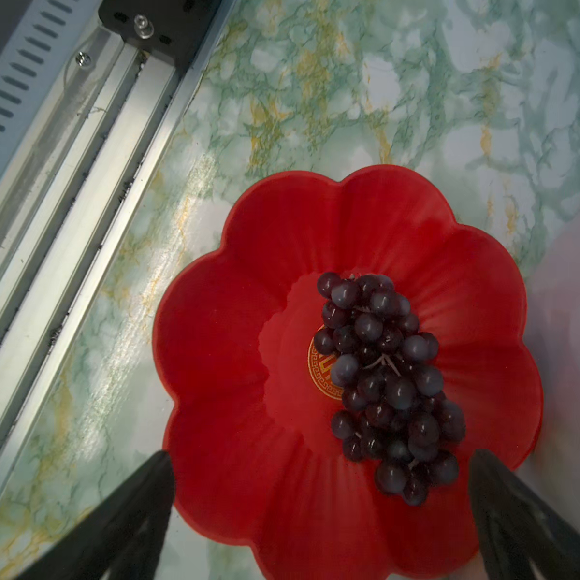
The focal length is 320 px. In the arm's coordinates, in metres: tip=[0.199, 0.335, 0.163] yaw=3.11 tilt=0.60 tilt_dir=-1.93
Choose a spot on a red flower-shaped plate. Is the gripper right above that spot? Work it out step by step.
Red flower-shaped plate: pixel (272, 492)
Where the gripper would land: (270, 379)
Offset right in the image ≈ 0.001 m
Offset up in the image ≈ -0.061 m
Image right, in the arm's axes = (cos(yaw), sin(yaw)) = (cos(3.11), sin(3.11)) = (-1.000, 0.032)
Image up, in the arm's axes = (-sin(yaw), cos(yaw)) = (-0.032, -1.000)
Move = offset right × image right + offset up × image up = 0.001 × (-1.000, 0.032) + (-0.061) × (-0.032, -1.000) = (0.001, 0.061) m
New position = tip + move = (0.199, 0.335) + (0.001, 0.061) = (0.200, 0.396) m
Length of the move = √(0.001² + 0.061²) = 0.061 m
Lined up (within 0.02 m)? 0.061 ≥ 0.02, so no
